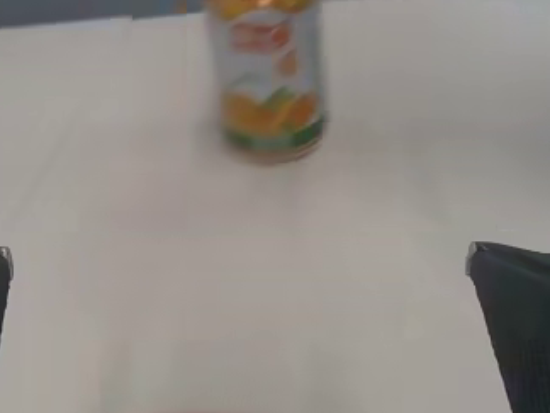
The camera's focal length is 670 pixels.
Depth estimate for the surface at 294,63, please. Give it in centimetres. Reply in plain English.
In this image, the depth of the surface at 294,63 is roughly 38.2 cm.
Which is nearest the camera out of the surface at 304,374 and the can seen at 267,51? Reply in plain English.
Of the surface at 304,374 and the can seen at 267,51, the lower depth value goes to the surface at 304,374.
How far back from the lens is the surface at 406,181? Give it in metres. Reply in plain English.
Looking through the camera, the surface at 406,181 is about 0.410 m away.
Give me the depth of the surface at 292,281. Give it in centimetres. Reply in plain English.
The camera is separated from the surface at 292,281 by 35.4 cm.
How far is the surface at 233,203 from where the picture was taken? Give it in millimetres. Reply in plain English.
Along the camera's viewing axis, the surface at 233,203 is 409 mm out.
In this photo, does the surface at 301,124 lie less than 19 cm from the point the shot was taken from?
nope
